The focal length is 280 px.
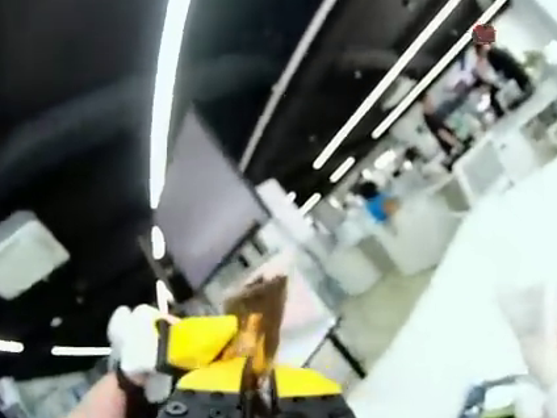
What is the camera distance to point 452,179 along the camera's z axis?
2.156m

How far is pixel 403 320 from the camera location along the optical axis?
2.103 metres

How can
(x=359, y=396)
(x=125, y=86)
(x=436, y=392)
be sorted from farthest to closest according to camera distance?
1. (x=125, y=86)
2. (x=359, y=396)
3. (x=436, y=392)

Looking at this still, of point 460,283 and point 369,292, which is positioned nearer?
point 460,283

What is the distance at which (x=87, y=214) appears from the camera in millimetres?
2578

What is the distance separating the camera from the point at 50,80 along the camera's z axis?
1372 mm

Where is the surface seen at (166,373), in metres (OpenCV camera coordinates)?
(-0.070, 0.104, 0.144)

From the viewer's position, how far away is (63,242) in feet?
8.228

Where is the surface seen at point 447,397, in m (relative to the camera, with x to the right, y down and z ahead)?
(0.269, 0.278, 0.297)

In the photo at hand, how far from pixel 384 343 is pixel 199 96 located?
2887 mm

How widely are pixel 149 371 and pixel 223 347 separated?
67 millimetres

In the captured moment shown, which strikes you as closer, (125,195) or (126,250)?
(125,195)

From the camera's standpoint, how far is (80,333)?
3.783 meters

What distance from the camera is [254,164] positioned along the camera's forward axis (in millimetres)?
4365

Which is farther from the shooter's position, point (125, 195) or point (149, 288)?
point (149, 288)

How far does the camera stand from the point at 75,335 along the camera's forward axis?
3.723m

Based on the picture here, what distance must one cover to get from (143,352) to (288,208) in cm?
466.7

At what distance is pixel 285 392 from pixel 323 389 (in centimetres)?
1.3

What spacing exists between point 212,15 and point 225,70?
0.696 meters

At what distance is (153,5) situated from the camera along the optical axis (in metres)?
1.528

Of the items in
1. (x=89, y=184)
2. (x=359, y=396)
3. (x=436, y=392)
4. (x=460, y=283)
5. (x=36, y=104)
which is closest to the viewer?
(x=436, y=392)

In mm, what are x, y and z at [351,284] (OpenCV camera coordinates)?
(1011, 1018, 3640)

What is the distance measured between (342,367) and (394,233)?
1.473 m
